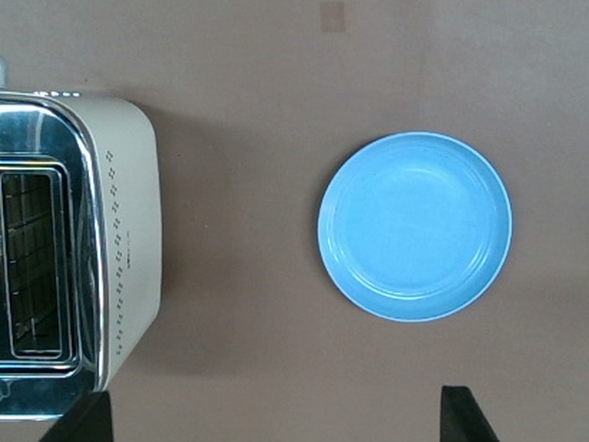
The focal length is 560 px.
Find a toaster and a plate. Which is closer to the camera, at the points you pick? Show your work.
Toaster: pixel (60, 164), depth ≈ 39.0 cm
Plate: pixel (414, 221), depth ≈ 58.2 cm
Depths: 39.0 < 58.2
Answer: toaster
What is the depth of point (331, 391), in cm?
61.8
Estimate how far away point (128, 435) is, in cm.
62.2
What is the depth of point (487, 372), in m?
0.617
